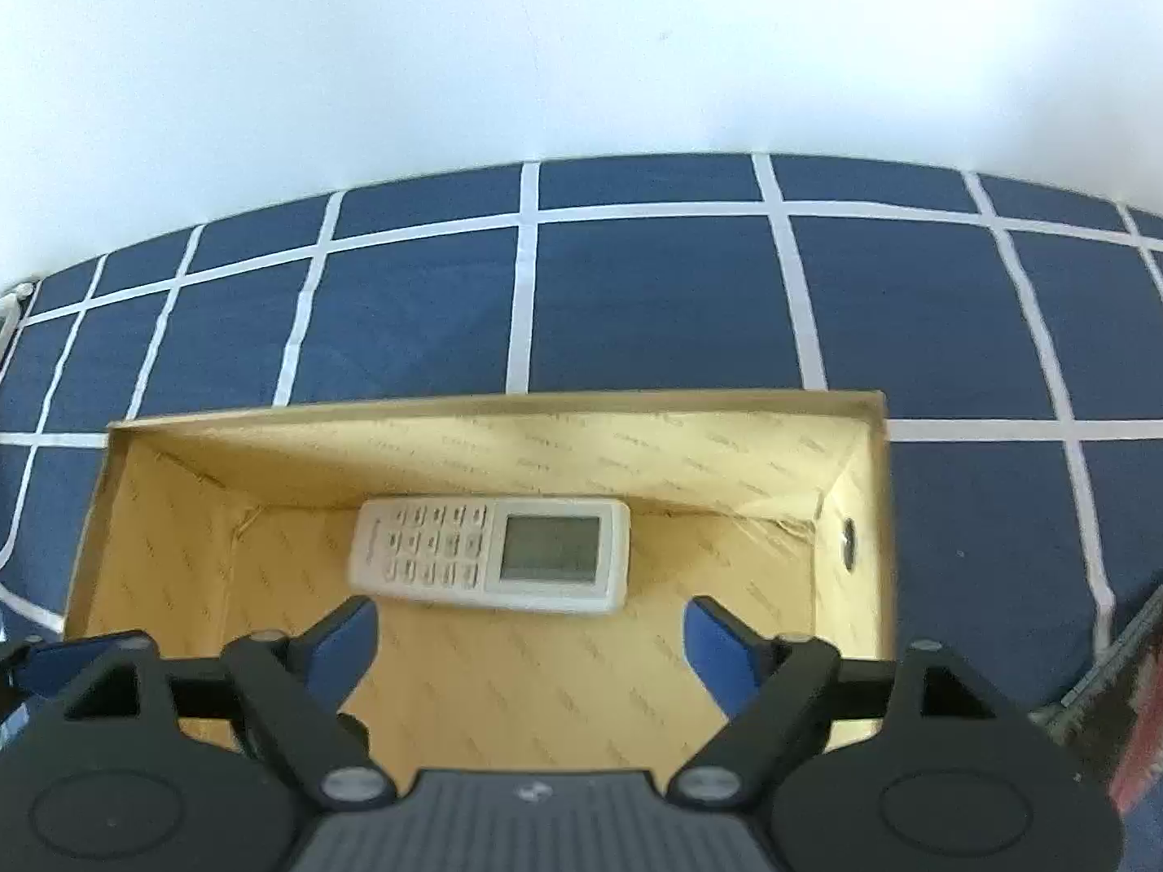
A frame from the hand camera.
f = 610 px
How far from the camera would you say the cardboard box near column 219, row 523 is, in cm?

31

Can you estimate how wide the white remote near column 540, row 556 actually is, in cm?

5

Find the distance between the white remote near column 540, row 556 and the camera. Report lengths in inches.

10

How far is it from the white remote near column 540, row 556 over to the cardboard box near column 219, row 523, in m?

0.19

